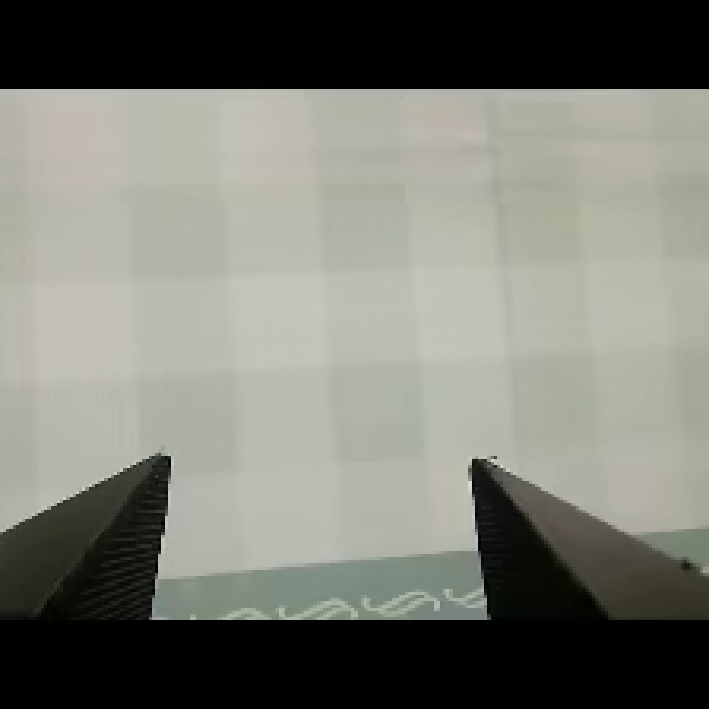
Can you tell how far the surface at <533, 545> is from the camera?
The depth of the surface at <533, 545> is 9.4 cm.

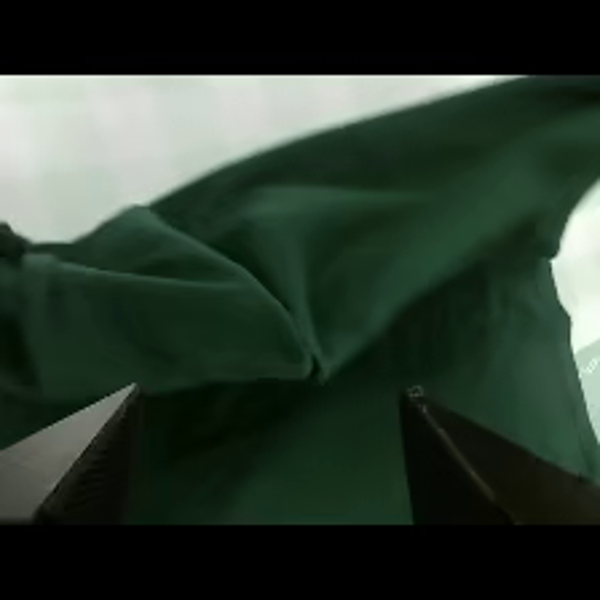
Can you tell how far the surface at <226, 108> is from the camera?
The depth of the surface at <226, 108> is 39.4 cm.

